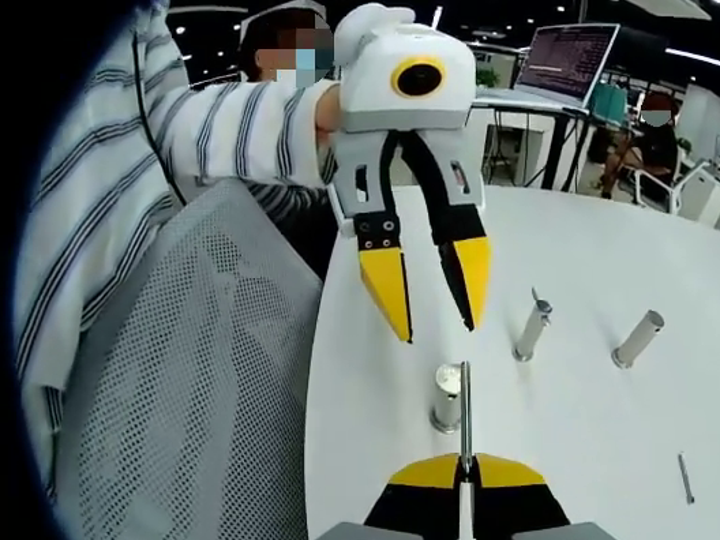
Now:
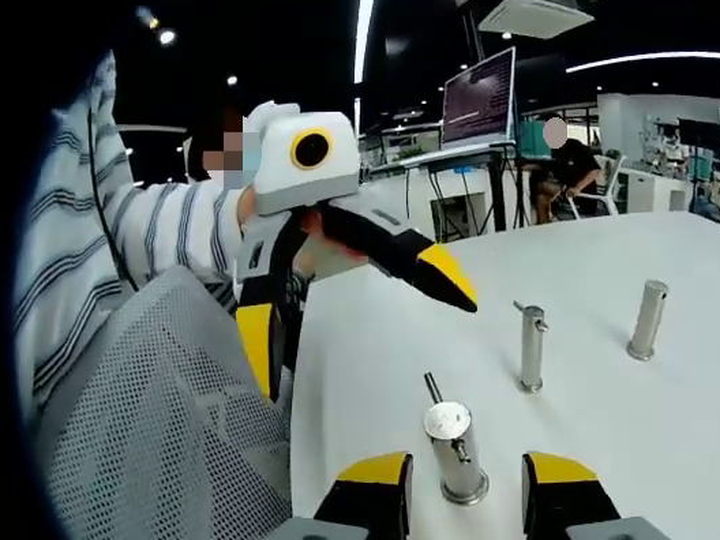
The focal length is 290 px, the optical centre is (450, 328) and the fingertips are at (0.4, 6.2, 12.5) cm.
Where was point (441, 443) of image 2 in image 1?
[442, 391]
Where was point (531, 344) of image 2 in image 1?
[532, 330]
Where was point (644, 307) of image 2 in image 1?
[637, 331]
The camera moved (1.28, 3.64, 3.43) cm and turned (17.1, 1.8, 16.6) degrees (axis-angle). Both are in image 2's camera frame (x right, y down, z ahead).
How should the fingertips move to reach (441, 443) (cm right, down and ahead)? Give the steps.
Same point in image 1: (442, 391)
Lens distortion: too large to triangulate
Estimated depth ≈ 10.8 cm
Right of the camera ≈ -0.4 cm
Down from the camera ≈ 4.6 cm
From the fingertips = (right, down, depth) - fingertips = (-0.4, 4.6, 10.8) - (0.4, 6.2, 12.5) = (-0.8, -1.6, -1.7) cm
Would closing now pinch that exact spot? maybe
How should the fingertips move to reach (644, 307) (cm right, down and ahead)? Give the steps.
Same point in image 1: (637, 331)
Lens distortion: too large to triangulate
Estimated depth ≈ 19.1 cm
Right of the camera ≈ 15.2 cm
Down from the camera ≈ -1.6 cm
From the fingertips = (right, down, depth) - fingertips = (15.2, -1.6, 19.1) - (0.4, 6.2, 12.5) = (14.8, -7.8, 6.6) cm
Would closing now pinch that exact spot? no
